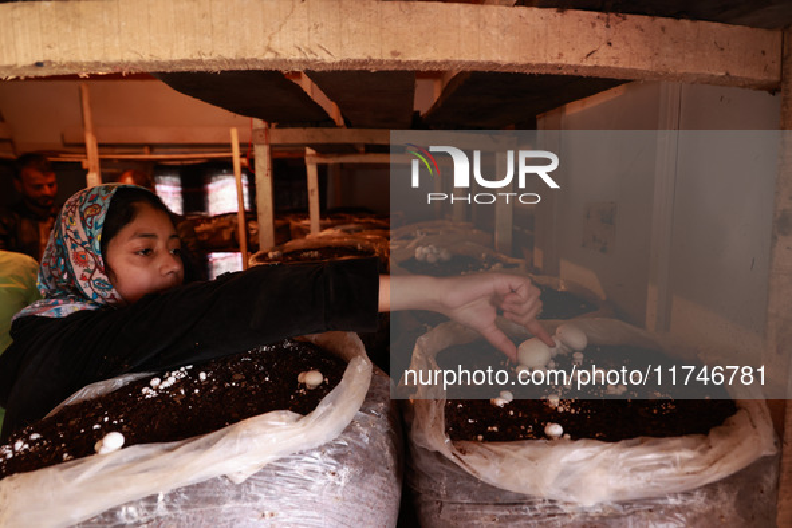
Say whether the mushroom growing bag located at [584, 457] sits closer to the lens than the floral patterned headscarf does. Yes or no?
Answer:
yes
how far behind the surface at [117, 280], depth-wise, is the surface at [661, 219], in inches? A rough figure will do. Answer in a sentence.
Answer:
Subtracting the depth of the surface at [117, 280] from that of the surface at [661, 219] gives 5 inches.
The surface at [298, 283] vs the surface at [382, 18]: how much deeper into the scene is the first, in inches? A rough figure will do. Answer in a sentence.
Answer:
Depth-wise, the surface at [298, 283] exceeds the surface at [382, 18] by 5 inches.
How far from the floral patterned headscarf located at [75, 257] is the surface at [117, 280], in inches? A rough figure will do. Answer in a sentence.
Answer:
The distance from the surface at [117, 280] to the floral patterned headscarf located at [75, 257] is 3 inches.
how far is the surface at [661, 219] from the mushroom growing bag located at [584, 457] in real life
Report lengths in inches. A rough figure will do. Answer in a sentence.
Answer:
The real-world distance between the mushroom growing bag located at [584, 457] and the surface at [661, 219] is approximately 23 inches.
